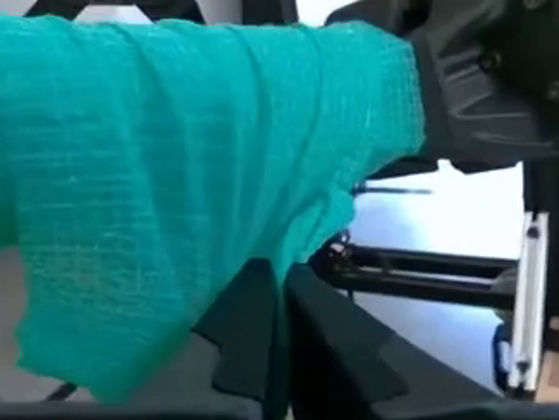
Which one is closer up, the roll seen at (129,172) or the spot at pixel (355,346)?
The spot at pixel (355,346).
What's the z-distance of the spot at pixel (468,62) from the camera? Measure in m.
About 0.157 meters.
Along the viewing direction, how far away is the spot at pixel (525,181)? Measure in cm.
About 50.8 centimeters.
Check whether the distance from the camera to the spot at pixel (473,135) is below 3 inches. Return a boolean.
False
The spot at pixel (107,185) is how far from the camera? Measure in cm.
About 9.2 centimeters.
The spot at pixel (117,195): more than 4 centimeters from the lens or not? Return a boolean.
True
